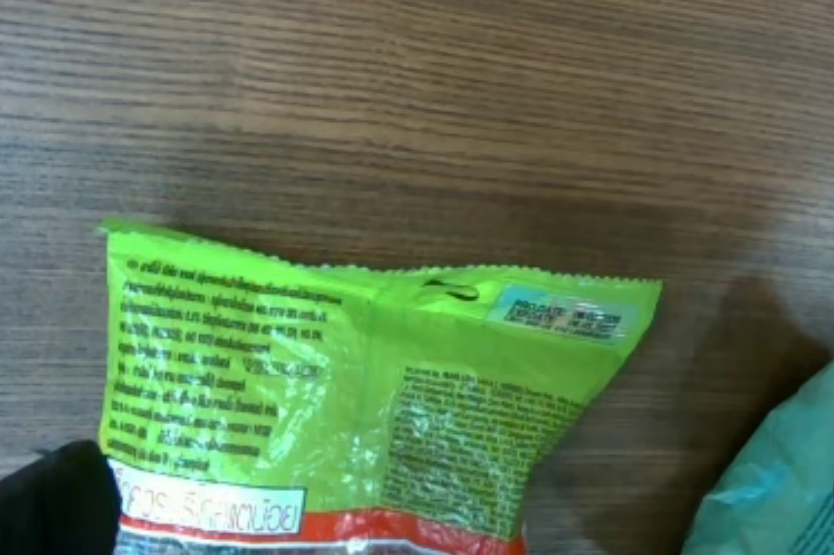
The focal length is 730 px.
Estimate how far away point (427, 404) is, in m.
0.184
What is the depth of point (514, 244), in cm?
22.1
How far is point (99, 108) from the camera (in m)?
0.190
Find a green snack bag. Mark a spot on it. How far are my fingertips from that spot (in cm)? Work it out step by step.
Where the fingertips would meet: at (474, 480), depth ≈ 9.5 cm
Green snack bag: at (342, 402), depth ≈ 17.9 cm
Ahead = object depth - fingertip depth = 17.9 - 9.5 = 8.4 cm
Right of the fingertips ≈ -3.4 cm
Down from the fingertips ≈ 1.0 cm
Total distance = √(ahead² + right² + down²) = √(8.4² + (-3.4)² + 1.0²) = 9.1 cm
